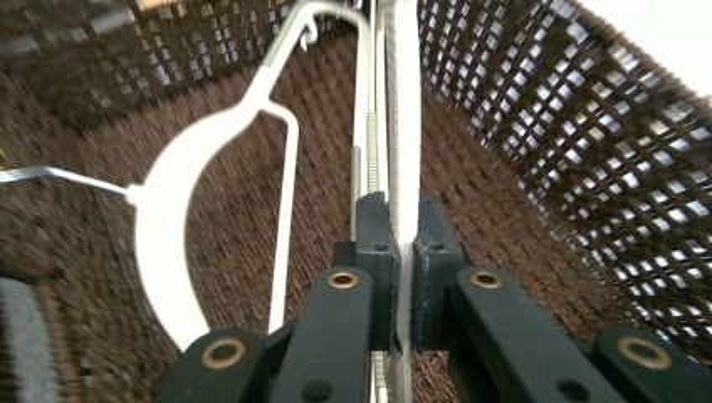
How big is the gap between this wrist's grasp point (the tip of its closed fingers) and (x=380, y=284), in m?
0.04

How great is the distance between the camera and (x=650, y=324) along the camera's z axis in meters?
0.21

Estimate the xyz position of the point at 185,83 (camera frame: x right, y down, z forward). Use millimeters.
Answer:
(-131, -91, 278)

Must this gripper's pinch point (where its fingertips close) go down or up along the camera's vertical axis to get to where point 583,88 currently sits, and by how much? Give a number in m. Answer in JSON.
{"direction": "up", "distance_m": 0.063}

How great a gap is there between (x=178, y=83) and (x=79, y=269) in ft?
0.52

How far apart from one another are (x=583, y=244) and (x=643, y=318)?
5.3 cm

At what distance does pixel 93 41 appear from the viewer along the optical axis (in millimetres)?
226

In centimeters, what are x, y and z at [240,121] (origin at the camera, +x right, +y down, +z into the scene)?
(-6.4, -4.5, 20.3)

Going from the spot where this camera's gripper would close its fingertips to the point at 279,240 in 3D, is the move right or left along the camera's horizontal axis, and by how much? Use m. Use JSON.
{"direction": "left", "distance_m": 0.059}

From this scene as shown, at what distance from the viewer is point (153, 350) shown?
0.20m

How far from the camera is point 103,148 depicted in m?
0.26

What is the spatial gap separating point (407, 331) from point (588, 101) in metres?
0.16

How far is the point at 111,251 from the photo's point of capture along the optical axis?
0.22 metres

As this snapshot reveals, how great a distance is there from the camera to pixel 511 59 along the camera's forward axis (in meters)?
0.21

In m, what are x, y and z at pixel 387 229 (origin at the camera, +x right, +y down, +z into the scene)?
(0.008, 0.007, 0.090)

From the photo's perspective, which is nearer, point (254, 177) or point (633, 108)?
point (633, 108)

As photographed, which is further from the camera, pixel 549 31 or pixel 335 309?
pixel 549 31

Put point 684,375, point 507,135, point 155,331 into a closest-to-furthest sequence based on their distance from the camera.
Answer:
point 684,375
point 155,331
point 507,135

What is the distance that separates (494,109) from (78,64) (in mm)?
272

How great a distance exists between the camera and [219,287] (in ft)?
0.72

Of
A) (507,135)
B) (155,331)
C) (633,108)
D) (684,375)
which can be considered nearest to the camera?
(684,375)

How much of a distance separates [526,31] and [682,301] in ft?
0.54

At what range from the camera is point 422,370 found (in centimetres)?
20.6

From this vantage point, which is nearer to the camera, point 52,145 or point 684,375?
point 684,375

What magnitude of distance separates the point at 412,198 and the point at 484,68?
0.18m

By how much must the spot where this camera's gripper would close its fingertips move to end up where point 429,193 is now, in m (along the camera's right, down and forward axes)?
(0.040, -0.013, 0.138)

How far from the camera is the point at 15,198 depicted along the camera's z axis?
6.23 inches
